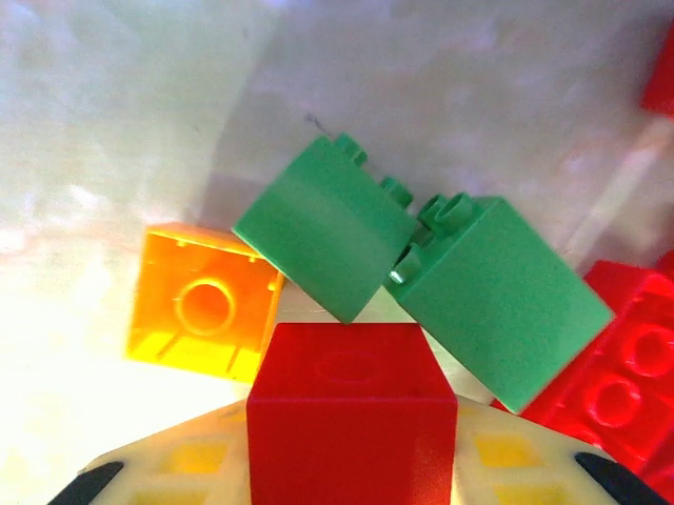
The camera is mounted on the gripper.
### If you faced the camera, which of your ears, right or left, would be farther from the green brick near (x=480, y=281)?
Right.

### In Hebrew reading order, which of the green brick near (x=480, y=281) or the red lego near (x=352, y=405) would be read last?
The red lego.

